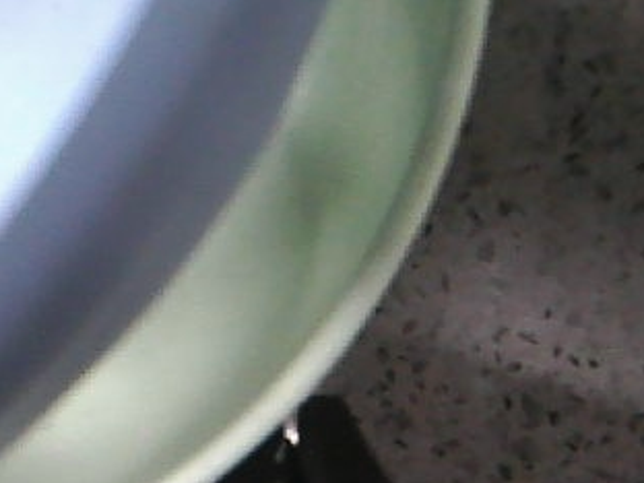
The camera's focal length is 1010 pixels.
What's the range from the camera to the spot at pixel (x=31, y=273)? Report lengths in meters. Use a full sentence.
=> The estimated depth of the spot at pixel (x=31, y=273) from the camera is 0.089 meters.
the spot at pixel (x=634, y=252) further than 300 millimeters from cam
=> No
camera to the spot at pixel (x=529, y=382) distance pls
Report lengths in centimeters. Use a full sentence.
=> The estimated depth of the spot at pixel (x=529, y=382) from the camera is 14.4 centimeters.
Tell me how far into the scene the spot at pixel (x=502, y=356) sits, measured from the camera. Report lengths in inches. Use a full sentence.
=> The depth of the spot at pixel (x=502, y=356) is 5.7 inches.
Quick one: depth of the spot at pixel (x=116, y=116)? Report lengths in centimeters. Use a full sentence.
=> Along the camera's viewing axis, the spot at pixel (x=116, y=116) is 8.9 centimeters out.
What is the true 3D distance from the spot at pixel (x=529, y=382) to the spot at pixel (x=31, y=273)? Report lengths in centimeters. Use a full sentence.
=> The distance separating the spot at pixel (x=529, y=382) and the spot at pixel (x=31, y=273) is roughly 7.9 centimeters.
